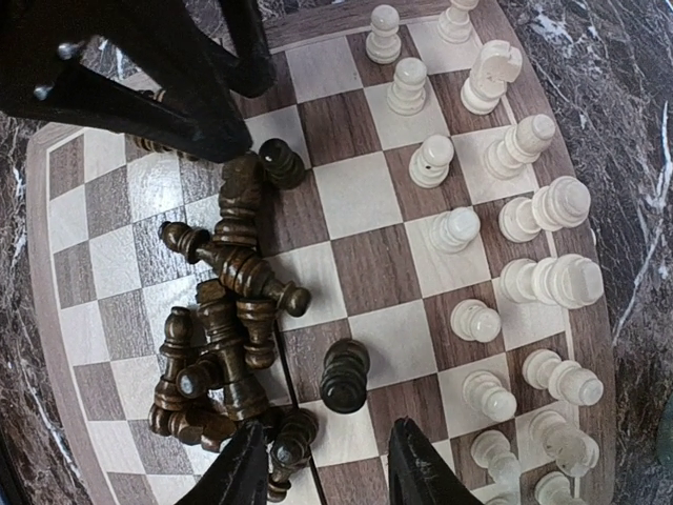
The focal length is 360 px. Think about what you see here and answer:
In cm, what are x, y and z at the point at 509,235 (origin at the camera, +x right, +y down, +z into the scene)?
(7.1, -0.7, 12.9)

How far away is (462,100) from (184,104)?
4.47 inches

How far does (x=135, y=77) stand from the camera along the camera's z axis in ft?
0.522

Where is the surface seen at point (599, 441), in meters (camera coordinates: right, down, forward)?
(0.131, 0.090, 0.122)

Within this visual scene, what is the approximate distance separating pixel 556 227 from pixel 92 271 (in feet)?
0.650

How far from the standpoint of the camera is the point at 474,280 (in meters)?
0.134

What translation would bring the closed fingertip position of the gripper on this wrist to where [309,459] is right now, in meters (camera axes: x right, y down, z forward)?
(-0.008, 0.035, 0.042)

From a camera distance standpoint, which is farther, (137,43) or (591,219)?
(591,219)

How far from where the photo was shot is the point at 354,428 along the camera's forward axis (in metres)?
0.135

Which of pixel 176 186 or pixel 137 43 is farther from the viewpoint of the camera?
pixel 176 186

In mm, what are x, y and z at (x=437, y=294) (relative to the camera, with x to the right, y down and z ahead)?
(43, 16, 136)

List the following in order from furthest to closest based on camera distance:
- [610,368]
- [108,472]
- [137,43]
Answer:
[108,472] > [610,368] > [137,43]

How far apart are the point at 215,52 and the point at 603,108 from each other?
205 mm

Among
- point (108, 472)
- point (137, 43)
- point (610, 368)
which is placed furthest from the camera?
point (108, 472)

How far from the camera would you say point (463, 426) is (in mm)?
130

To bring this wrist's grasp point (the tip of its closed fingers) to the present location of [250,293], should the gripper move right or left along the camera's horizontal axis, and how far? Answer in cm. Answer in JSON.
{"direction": "left", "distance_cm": 2.8}

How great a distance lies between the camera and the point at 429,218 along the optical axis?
0.453 feet

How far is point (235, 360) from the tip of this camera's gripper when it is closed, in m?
0.051

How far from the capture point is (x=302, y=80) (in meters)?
0.147

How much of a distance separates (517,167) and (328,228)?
0.259 ft

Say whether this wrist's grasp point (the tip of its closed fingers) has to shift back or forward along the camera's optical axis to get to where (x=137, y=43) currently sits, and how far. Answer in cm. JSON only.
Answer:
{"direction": "back", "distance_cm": 3.2}

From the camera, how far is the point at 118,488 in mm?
145

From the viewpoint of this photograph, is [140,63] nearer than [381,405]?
Yes

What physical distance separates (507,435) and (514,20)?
0.222 meters

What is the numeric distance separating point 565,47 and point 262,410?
25.0cm

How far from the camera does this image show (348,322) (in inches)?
5.44

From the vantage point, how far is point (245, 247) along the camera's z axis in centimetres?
13.2
